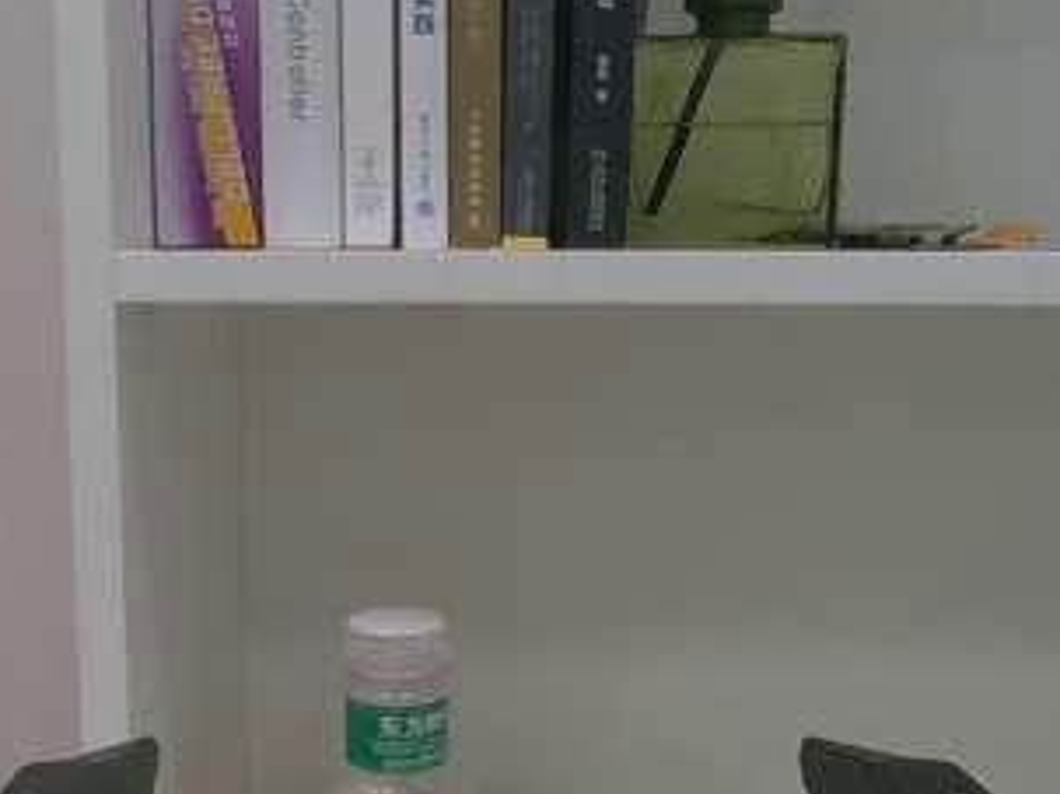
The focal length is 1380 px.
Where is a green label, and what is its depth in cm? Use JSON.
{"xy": [386, 736], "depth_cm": 53.2}
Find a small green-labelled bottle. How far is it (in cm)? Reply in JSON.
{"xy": [760, 166], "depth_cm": 58.1}
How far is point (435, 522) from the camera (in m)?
0.741
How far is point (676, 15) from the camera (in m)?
0.694
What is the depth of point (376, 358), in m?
0.730
